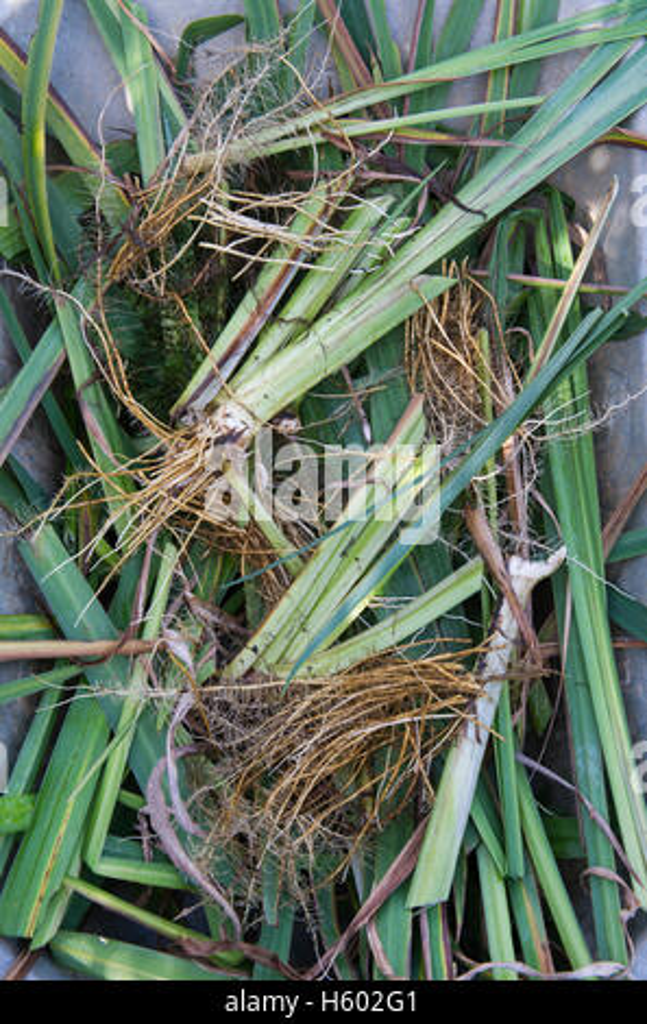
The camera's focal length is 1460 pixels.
Estimate the distance that separates the green plant stalk at <569, 632> and the point at <9, 401>. Report lengths in inches. Digits only.

10.6

Estimate the distance that separates the point at <314, 576> and the point at <157, 256>. Report lengths in inches. Digits only.

6.3

I'd like the distance from the camera to the green plant stalk at <569, 632>. Report lengths in inches. Digits only.

25.6

So how far away from us is the point at <414, 445> in this picture? Report lengths in inches. Digits only.

25.5

Estimate how far from the lens the point at <9, 401> is. Report lengths in inches. Digits only.

25.4

